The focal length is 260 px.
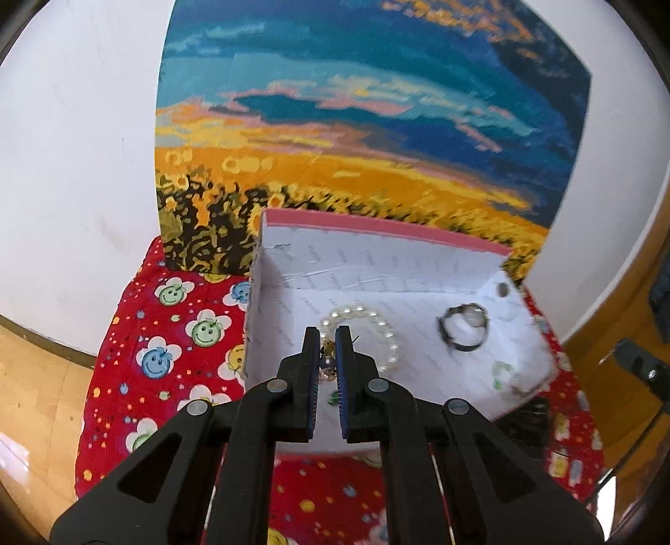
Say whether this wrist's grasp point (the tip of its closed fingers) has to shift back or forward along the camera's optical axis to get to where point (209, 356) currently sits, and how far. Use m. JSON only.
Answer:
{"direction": "forward", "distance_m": 0.056}

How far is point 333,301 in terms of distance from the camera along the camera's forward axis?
0.258 m

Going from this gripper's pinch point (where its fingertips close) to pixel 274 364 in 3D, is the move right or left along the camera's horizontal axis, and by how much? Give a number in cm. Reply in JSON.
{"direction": "left", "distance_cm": 4.1}

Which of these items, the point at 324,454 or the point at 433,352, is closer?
the point at 324,454

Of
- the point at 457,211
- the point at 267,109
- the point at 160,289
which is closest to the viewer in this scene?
the point at 267,109

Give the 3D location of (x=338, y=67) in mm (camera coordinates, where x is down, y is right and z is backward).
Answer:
(-157, 9, -158)

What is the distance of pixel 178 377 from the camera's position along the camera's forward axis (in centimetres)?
16.5

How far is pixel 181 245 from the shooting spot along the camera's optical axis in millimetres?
231

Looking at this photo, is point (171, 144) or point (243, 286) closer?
point (171, 144)

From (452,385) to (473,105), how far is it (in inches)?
10.44

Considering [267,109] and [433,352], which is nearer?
[267,109]

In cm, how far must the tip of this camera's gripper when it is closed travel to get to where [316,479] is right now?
10.8

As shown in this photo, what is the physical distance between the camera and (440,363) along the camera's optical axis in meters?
0.220

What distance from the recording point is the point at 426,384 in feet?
0.659

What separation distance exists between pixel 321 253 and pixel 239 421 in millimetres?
184

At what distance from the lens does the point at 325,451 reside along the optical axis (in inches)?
5.83

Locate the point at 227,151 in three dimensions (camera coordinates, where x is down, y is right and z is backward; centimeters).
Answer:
(-9.7, -8.3, -18.8)

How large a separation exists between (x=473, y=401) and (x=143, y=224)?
0.422 meters

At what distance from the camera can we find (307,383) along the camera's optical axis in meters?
0.083

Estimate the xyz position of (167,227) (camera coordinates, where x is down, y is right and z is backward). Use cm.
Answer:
(-4.0, -15.7, -21.8)

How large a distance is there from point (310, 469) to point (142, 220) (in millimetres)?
324

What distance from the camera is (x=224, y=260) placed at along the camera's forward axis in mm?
249

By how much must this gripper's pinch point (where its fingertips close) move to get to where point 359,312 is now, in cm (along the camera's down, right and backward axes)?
(0.7, 3.1, -11.2)

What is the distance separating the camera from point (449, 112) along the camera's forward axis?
0.607 feet

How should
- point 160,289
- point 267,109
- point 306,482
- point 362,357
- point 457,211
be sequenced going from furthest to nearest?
point 457,211 > point 160,289 > point 267,109 > point 306,482 > point 362,357

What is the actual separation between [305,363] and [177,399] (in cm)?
13.4

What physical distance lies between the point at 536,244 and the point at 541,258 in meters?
0.145
